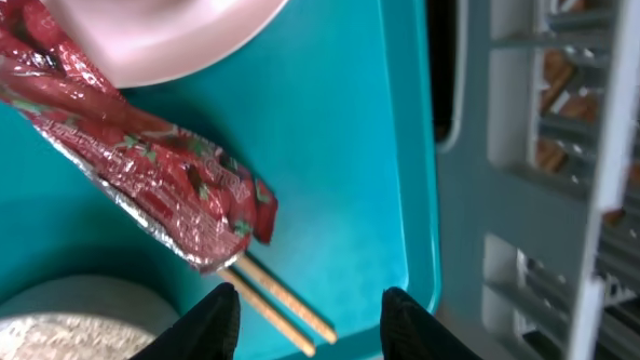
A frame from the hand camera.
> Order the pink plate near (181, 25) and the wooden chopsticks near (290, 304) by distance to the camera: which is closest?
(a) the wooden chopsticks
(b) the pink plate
(b) the pink plate
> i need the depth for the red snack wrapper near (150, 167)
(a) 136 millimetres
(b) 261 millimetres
(a) 136 millimetres
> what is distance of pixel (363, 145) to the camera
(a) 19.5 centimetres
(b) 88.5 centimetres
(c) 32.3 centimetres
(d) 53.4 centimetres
(a) 19.5 centimetres
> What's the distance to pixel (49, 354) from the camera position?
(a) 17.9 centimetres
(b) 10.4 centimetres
(a) 17.9 centimetres
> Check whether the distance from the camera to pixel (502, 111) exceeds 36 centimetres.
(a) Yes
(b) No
(b) No
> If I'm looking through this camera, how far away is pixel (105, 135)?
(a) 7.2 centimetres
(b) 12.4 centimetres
(b) 12.4 centimetres
